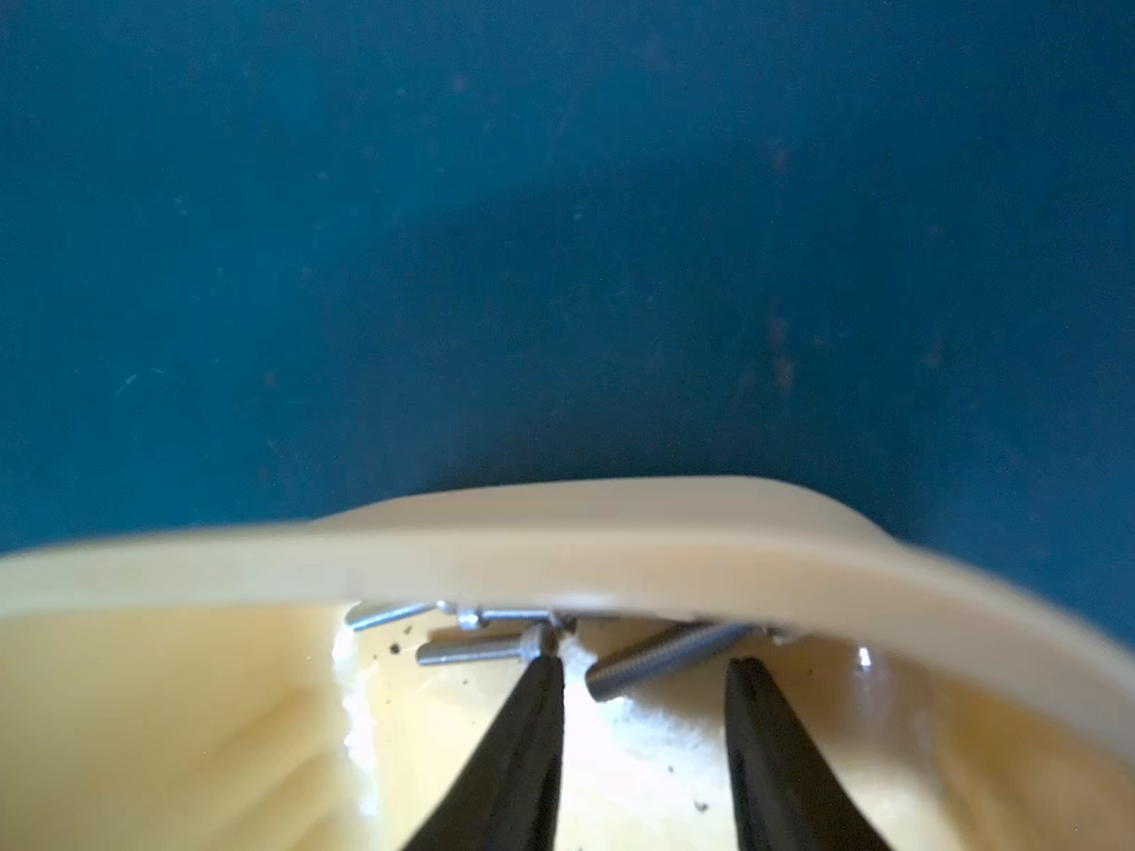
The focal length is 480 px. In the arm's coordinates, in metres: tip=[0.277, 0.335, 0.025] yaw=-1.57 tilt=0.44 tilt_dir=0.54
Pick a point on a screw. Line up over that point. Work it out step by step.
Screw: pixel (536, 642)
Spot straight below the gripper: (628, 683)
Offset right in the picture: about -0.021 m
Offset up in the picture: about 0.006 m
Picture right, in the arm's axes = (cos(yaw), sin(yaw)) = (cos(-1.57), sin(-1.57)) = (0.001, -1.000)
Picture up, in the arm's axes = (-sin(yaw), cos(yaw)) = (1.000, 0.001)
Move = offset right * picture right + offset up * picture up = -0.021 * (0.001, -1.000) + 0.006 * (1.000, 0.001) = (0.006, 0.021) m
Target = tip + move = (0.277, 0.335) + (0.006, 0.021) = (0.283, 0.356) m
Length of the move = sqrt(0.006^2 + 0.021^2) = 0.022 m
Lined up to begin with (within 0.02 m)? 0.022 >= 0.02, so no
